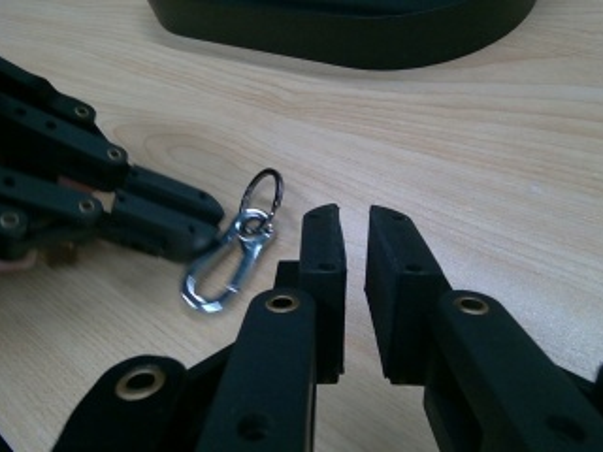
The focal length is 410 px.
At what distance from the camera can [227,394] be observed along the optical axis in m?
0.052

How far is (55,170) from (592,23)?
10.32 inches

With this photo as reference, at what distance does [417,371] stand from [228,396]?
0.043 metres

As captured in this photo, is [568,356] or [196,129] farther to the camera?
[196,129]

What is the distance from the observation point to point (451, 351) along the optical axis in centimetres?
6.5

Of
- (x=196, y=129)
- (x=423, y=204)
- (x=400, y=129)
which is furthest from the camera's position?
(x=196, y=129)

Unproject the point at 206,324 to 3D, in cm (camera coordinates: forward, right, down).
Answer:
(15.8, -3.6, 3.8)

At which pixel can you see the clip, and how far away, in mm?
(227, 258), 174 mm

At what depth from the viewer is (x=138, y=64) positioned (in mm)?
296

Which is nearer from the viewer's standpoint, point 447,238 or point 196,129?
point 447,238

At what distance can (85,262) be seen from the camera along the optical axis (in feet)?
0.636

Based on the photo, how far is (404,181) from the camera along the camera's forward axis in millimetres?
174

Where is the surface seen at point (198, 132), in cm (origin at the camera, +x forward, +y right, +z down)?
(23.1, -5.7, -5.2)

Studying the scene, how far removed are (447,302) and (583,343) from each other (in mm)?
80

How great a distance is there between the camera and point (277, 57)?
10.07 inches

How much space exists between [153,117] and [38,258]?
10.2cm

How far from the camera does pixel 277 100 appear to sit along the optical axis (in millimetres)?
230

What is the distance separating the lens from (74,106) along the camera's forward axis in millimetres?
168
